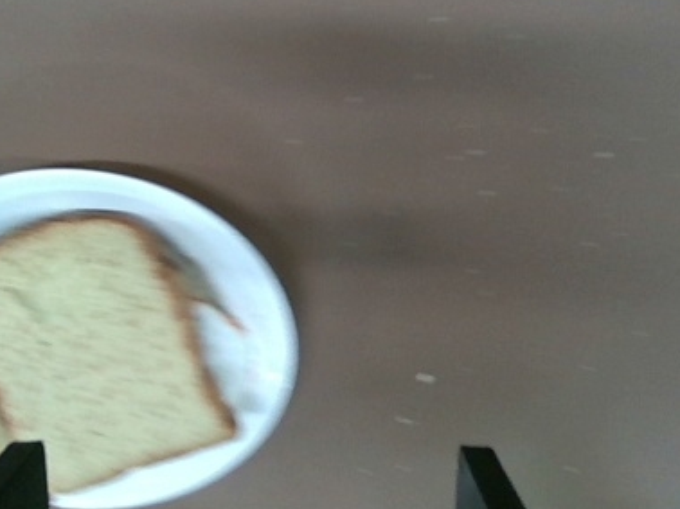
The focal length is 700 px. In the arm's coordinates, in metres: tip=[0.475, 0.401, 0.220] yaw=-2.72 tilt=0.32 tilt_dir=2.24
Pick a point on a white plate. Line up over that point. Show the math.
White plate: at (261, 357)
Spot straight below the gripper: (244, 149)
Gap right in the picture ≈ 0.004 m
Gap up in the picture ≈ -0.115 m
Picture right, in the arm's axes = (cos(yaw), sin(yaw)) = (cos(-2.72), sin(-2.72)) = (-0.912, -0.409)
Picture up, in the arm's axes = (-sin(yaw), cos(yaw)) = (0.409, -0.912)
Move = gap right × picture right + gap up × picture up = 0.004 × (-0.912, -0.409) + (-0.115) × (0.409, -0.912) = (-0.051, 0.103) m
New position = tip + move = (0.475, 0.401) + (-0.051, 0.103) = (0.424, 0.504) m
Length of the move = √((-0.051)² + 0.103²) = 0.115 m
Lined up to begin with (within 0.02 m)? 0.115 ≥ 0.02, so no
